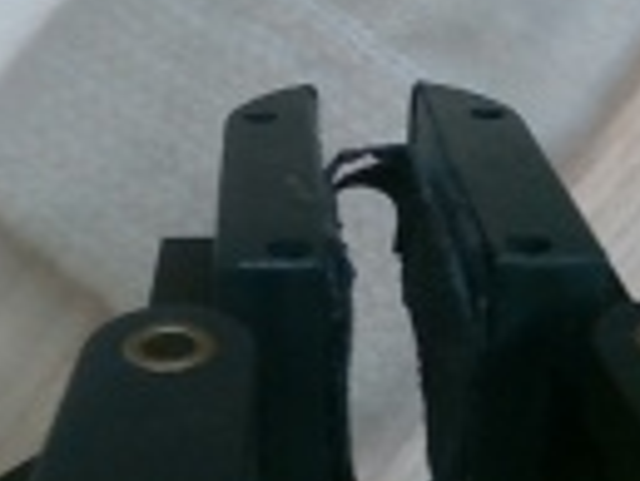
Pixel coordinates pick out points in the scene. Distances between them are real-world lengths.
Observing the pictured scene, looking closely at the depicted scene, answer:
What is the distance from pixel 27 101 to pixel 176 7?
2.9 cm

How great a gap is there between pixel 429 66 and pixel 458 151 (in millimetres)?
85

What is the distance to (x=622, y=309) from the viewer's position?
8.0cm

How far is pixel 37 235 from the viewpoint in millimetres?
164

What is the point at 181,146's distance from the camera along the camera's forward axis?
0.171 meters

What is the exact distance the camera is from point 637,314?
8.0cm

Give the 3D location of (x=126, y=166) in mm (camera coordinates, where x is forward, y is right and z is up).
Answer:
(168, -30, 12)

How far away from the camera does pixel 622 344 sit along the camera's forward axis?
0.076 meters

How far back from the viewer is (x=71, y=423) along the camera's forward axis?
6.9 centimetres

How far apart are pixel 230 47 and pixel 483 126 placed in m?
0.080

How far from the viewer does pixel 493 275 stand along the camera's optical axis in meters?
0.082

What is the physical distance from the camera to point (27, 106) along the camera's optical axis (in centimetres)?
16.8

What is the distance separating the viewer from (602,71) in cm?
18.5

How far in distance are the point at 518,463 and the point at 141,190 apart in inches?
3.79

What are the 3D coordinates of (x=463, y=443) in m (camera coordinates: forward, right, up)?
(0.086, 0.011, -0.016)

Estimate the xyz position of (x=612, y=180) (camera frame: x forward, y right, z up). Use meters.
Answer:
(0.181, 0.049, 0.010)
